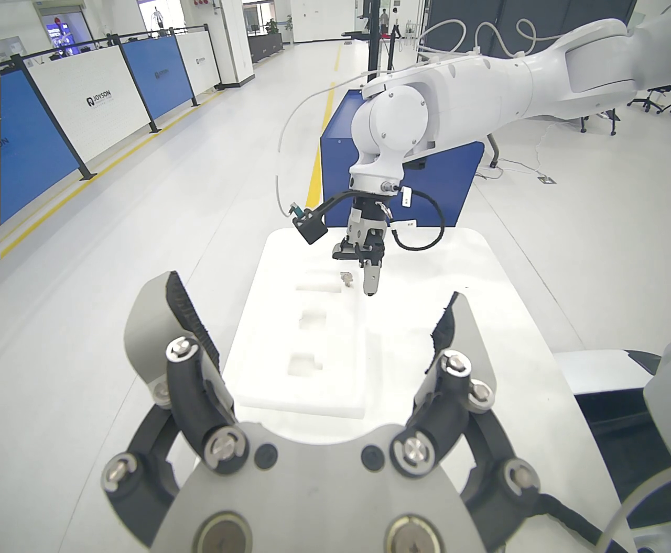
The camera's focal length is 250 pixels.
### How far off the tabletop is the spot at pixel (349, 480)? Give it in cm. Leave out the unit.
35.8

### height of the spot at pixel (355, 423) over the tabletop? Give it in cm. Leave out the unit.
0.0

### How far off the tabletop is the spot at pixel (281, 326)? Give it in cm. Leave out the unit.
2.8

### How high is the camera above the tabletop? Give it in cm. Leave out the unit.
42.9

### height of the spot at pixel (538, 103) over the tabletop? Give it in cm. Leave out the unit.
35.4

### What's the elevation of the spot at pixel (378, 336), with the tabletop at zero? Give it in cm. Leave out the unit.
0.0

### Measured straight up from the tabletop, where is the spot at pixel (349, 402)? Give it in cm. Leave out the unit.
3.3

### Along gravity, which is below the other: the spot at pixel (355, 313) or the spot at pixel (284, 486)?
spot at pixel (355, 313)

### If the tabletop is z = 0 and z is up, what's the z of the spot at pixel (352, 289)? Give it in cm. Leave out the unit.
2.9

